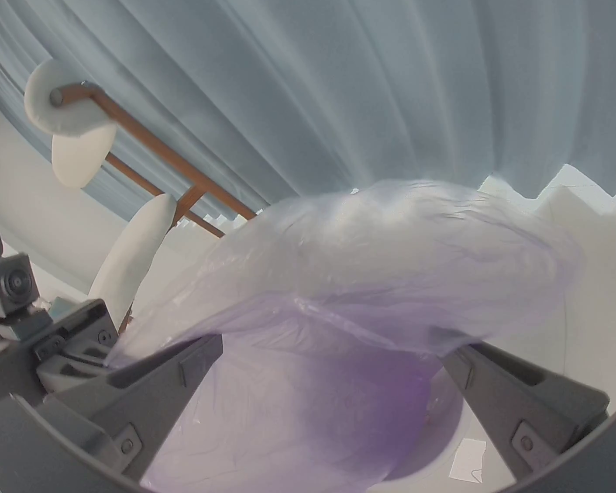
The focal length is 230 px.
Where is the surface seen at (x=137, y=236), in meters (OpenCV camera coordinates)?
(-0.303, -0.011, 0.350)

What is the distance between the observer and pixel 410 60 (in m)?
0.246

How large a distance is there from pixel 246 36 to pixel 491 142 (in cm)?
54.4

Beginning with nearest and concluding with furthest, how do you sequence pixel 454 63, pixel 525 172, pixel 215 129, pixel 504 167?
pixel 454 63 → pixel 525 172 → pixel 504 167 → pixel 215 129

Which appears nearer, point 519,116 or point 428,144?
point 519,116

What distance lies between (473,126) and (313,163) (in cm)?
38.7

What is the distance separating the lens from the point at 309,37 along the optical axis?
0.878ft

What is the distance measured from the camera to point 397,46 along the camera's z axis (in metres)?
0.245

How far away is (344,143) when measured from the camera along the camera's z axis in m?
0.417

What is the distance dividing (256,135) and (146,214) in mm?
281

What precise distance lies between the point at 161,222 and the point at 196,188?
0.112 m

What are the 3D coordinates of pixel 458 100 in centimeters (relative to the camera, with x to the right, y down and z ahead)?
(22.0, -21.2, 24.7)

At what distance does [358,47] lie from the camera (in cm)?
29.2

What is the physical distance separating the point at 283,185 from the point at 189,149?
0.305 m

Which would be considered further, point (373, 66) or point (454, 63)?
point (373, 66)

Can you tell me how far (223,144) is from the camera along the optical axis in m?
0.555

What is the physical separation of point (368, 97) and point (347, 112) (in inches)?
2.04

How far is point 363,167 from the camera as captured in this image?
46.3 cm

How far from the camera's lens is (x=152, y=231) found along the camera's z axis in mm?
361

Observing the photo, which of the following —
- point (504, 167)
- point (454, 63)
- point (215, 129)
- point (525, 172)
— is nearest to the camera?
point (454, 63)

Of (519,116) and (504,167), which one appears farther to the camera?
(504,167)

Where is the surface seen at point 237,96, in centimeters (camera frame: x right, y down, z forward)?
(-15.3, -30.6, 40.0)

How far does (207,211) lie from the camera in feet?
3.618
